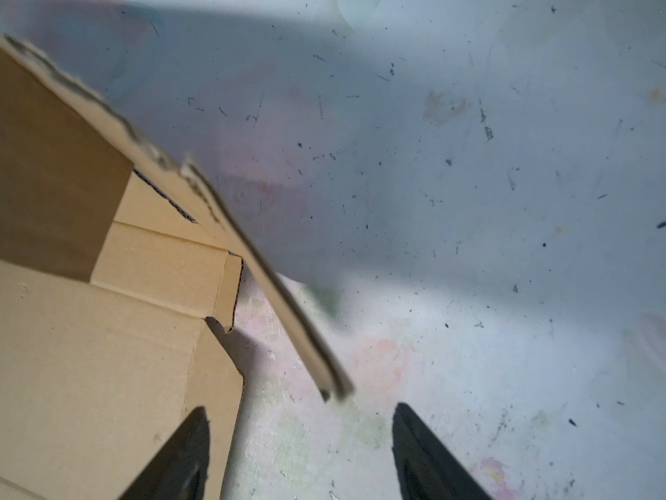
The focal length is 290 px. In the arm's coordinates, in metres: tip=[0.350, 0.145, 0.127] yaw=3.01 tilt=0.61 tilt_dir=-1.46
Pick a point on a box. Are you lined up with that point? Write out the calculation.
Box: at (51, 353)
Spot straight below the gripper: (320, 352)
Error right in the image ≈ -0.222 m
Error up in the image ≈ -0.006 m
Image right, in the arm's axes = (cos(yaw), sin(yaw)) = (cos(3.01), sin(3.01)) = (-0.991, 0.131)
Image up, in the arm's axes = (-sin(yaw), cos(yaw)) = (-0.131, -0.991)
Move = error right × image right + error up × image up = -0.222 × (-0.991, 0.131) + (-0.006) × (-0.131, -0.991) = (0.221, -0.023) m
Target = tip + move = (0.350, 0.145) + (0.221, -0.023) = (0.571, 0.122) m
Distance to move = √(0.221² + (-0.023)²) = 0.222 m
Lined up (within 0.02 m)? 0.222 ≥ 0.02, so no
